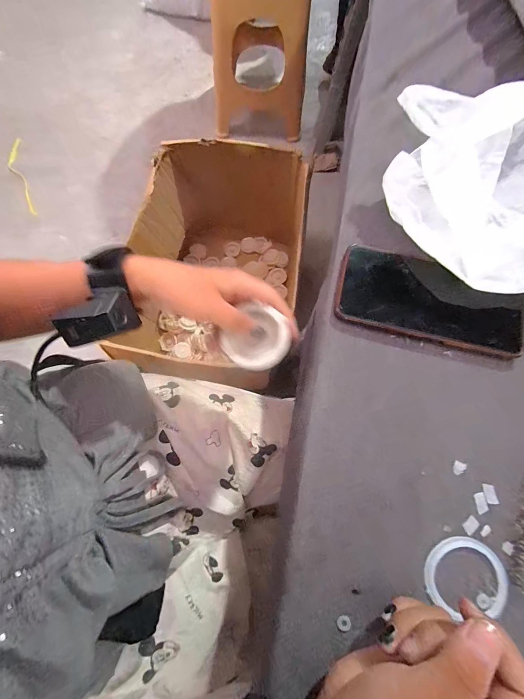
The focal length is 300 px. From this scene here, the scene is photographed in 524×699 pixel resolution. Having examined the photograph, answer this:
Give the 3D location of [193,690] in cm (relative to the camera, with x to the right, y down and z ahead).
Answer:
(-7.4, 35.6, 32.8)

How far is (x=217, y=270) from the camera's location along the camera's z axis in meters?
0.252

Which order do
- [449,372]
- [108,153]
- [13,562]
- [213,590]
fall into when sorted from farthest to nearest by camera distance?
[108,153] > [213,590] > [449,372] > [13,562]

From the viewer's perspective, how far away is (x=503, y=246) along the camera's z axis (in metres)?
0.265

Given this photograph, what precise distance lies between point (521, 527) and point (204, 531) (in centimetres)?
32.5

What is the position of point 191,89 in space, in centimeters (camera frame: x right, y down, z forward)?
(-29.6, -107.3, 116.0)

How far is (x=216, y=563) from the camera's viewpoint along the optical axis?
0.378m

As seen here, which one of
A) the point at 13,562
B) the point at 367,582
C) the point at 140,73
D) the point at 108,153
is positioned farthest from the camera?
the point at 140,73

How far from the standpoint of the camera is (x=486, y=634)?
0.522ft

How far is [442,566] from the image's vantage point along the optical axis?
0.769 ft

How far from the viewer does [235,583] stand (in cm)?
38.0

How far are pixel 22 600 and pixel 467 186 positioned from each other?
0.450 m

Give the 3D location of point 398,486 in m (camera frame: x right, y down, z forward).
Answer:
(0.108, 0.109, 0.248)

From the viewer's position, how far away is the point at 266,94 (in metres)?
1.071

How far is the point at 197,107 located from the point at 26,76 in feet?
2.893

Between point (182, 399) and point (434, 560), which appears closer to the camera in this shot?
point (434, 560)

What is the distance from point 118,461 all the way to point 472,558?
11.99 inches

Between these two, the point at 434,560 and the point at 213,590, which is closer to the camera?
the point at 434,560

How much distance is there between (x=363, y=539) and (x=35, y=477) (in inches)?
9.26

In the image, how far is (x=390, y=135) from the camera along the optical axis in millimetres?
317

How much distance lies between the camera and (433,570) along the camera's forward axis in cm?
23.2

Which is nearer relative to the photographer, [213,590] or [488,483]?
[488,483]

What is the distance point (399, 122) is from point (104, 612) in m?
0.533
